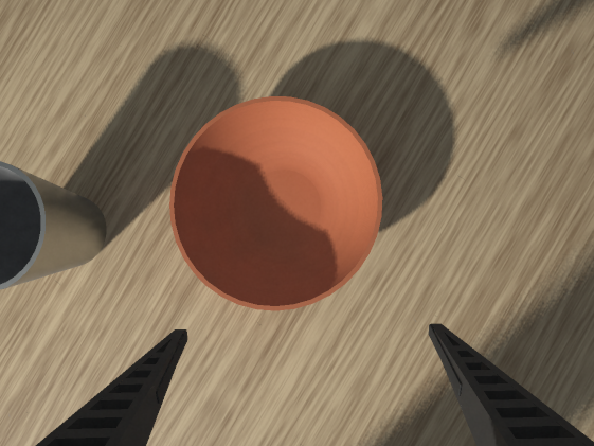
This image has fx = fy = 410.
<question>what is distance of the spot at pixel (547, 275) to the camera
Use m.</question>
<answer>It's about 0.283 m away.</answer>
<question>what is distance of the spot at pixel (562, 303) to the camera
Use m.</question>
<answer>It's about 0.280 m away.</answer>
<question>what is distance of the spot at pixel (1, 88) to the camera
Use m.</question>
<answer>It's about 0.346 m away.</answer>
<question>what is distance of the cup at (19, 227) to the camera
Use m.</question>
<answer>It's about 0.313 m away.</answer>
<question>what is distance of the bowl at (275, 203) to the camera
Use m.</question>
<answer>It's about 0.307 m away.</answer>
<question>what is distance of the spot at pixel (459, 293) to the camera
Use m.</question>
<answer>It's about 0.290 m away.</answer>
